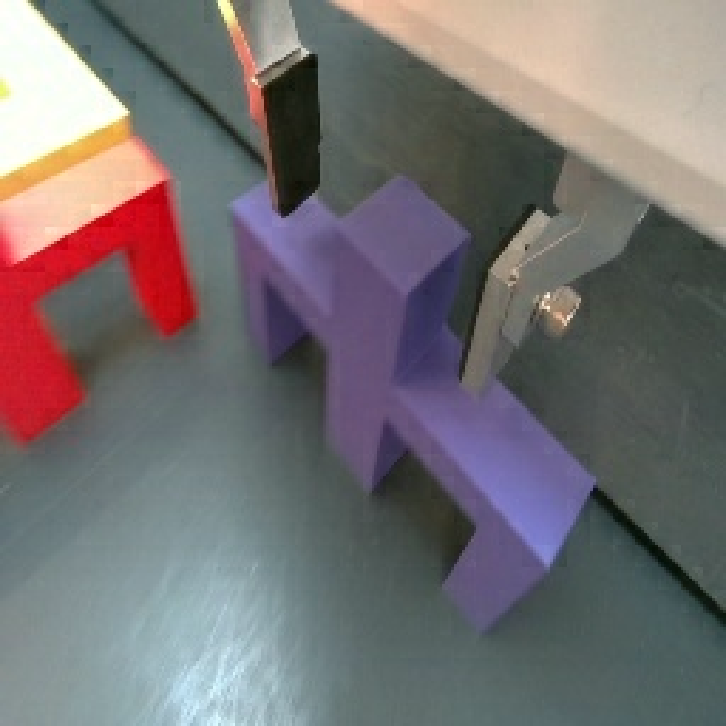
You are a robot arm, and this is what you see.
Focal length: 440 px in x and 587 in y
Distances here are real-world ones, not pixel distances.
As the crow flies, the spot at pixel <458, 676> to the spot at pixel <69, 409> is 196 mm.
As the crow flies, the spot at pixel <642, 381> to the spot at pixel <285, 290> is 161 mm.
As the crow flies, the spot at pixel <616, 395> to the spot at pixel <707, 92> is 170 mm.
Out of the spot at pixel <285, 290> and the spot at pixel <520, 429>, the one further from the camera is the spot at pixel <285, 290>.
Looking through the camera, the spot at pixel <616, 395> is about 202 mm away.
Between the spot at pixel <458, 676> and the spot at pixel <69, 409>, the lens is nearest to the spot at pixel <458, 676>.
